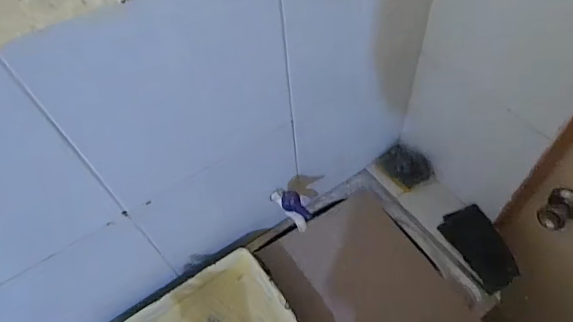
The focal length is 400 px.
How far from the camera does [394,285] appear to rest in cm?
80.1

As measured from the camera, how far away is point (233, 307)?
2.477 feet

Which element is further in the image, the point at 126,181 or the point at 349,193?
the point at 349,193

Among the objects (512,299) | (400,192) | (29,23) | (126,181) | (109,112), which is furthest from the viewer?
(400,192)

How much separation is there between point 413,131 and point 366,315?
413mm

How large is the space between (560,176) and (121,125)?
29.95 inches

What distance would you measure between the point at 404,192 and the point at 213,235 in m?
0.429

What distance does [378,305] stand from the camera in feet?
2.561

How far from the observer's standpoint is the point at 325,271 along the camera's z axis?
81.4 cm

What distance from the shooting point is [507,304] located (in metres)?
0.752

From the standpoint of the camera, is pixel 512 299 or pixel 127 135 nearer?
pixel 127 135

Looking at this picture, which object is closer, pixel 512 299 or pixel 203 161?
pixel 203 161

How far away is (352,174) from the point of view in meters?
0.940

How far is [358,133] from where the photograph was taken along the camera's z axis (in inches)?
33.15

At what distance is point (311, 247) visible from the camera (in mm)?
844

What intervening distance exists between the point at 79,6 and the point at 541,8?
1.921ft

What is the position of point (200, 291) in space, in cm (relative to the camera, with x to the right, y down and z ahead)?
(-16.5, 25.3, 77.2)

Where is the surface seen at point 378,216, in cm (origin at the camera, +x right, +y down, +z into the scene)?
(20.7, 12.4, 88.3)

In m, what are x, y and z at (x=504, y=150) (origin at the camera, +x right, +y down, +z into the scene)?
(0.405, -0.019, 0.727)

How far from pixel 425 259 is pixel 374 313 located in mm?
159

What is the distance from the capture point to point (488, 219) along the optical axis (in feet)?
2.696

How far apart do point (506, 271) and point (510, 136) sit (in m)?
0.275

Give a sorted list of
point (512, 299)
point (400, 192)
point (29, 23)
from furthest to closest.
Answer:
point (400, 192) → point (512, 299) → point (29, 23)
